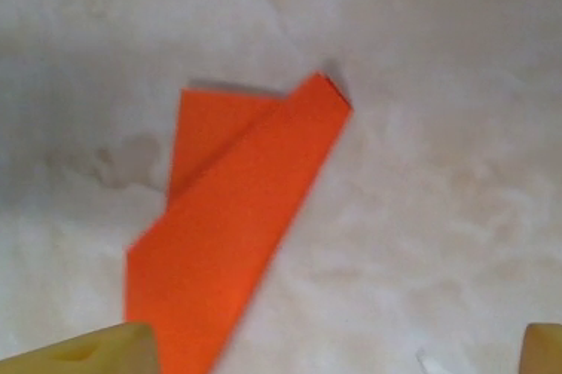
[INFO] the orange paper @ (249, 152) left-right relation to gripper: left
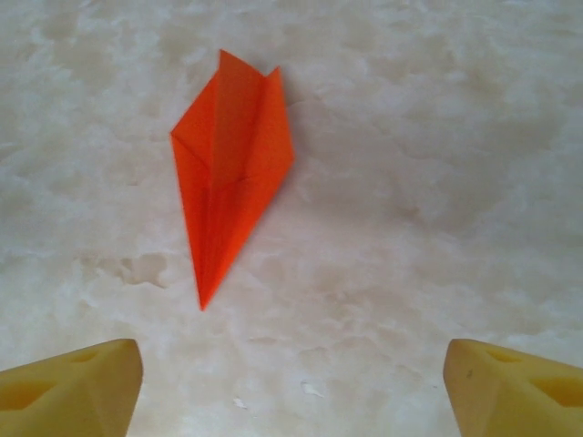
[INFO] the orange paper @ (231, 141) left-right relation to gripper: left
